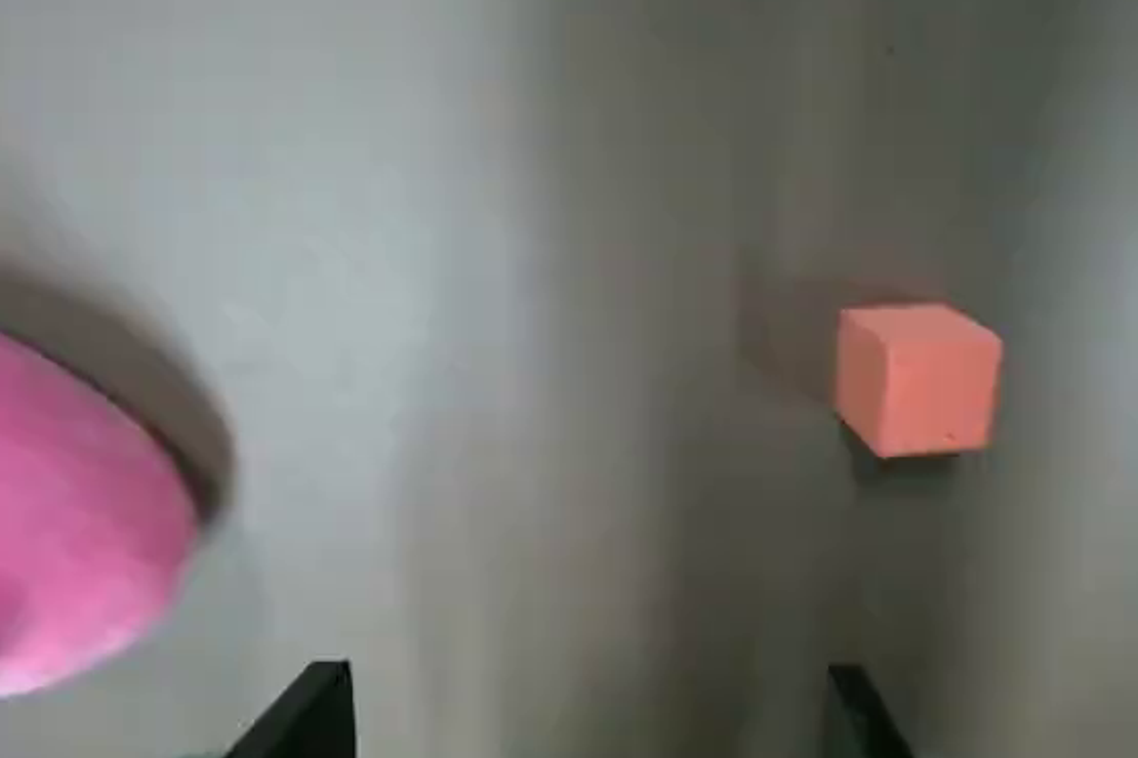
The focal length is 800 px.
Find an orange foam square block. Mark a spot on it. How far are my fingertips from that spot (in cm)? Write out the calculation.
Where the fingertips would meet: pixel (592, 677), depth ≈ 15.6 cm
Orange foam square block: pixel (915, 365), depth ≈ 39.2 cm
Ahead = object depth - fingertip depth = 39.2 - 15.6 = 23.6 cm
Right of the fingertips ≈ 14.7 cm
Down from the fingertips ≈ -7.7 cm
Total distance = √(ahead² + right² + down²) = √(23.6² + 14.7² + (-7.7)²) = 28.9 cm
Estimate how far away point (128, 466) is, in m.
0.373
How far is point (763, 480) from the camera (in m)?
0.481
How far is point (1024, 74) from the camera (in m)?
0.400
